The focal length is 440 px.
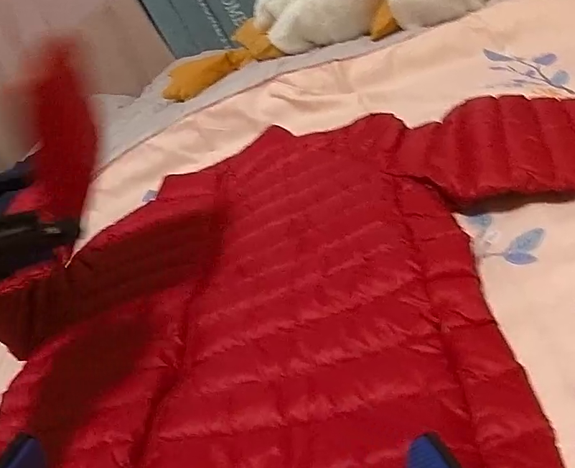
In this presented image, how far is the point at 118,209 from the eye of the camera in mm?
701

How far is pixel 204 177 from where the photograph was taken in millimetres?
534

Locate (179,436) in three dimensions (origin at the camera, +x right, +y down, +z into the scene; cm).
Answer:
(-5.5, 10.4, 20.7)

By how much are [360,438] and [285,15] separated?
0.758 meters

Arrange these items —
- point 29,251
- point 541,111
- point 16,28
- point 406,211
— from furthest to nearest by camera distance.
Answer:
point 16,28 → point 541,111 → point 406,211 → point 29,251

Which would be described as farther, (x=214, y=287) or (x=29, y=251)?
(x=214, y=287)

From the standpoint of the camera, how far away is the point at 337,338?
0.234 meters

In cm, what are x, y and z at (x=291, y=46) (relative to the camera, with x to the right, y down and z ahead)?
(1.6, -35.5, 78.3)

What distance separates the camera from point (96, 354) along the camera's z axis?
318 mm

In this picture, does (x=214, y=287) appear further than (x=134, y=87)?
No

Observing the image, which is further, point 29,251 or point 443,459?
point 29,251

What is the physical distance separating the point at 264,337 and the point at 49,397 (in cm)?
18.9

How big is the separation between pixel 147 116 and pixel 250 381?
87.6cm

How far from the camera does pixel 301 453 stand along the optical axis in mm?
178

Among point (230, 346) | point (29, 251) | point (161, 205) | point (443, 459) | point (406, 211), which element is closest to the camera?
point (443, 459)

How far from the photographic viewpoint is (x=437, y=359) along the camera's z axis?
0.657 ft

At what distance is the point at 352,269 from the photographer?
0.276 m

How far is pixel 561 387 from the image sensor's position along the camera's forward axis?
17.6cm

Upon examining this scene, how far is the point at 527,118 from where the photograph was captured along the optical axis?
340 millimetres

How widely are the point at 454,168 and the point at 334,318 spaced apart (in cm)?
16.3

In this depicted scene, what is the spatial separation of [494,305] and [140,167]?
24.37 inches

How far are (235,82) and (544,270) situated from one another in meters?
0.667

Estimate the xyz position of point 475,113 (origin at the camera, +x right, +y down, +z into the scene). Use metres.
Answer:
(0.172, -0.114, 0.369)
